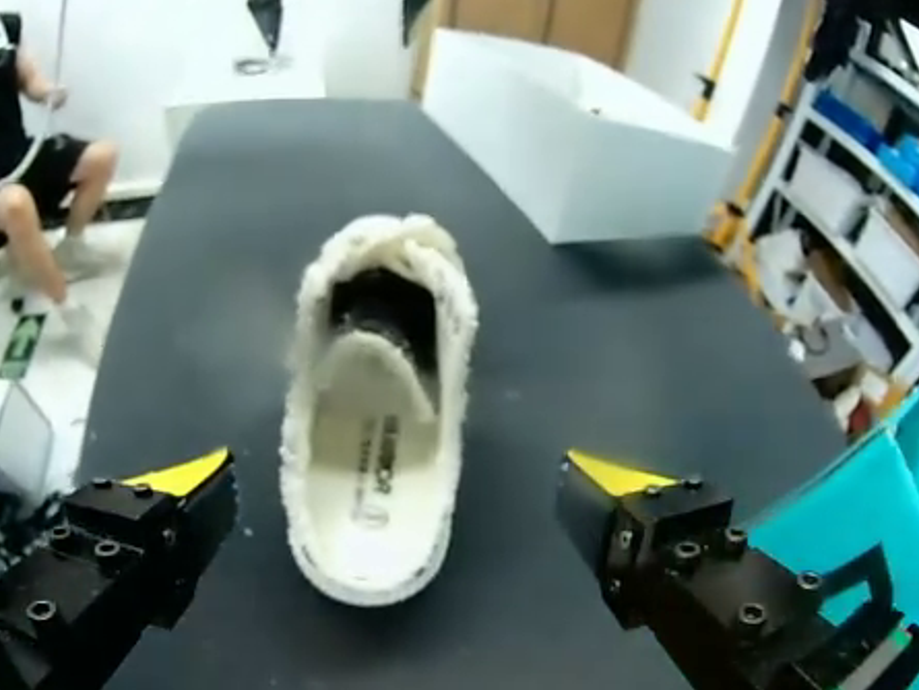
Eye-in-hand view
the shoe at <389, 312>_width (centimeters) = 7.7
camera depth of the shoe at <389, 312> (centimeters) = 22.9
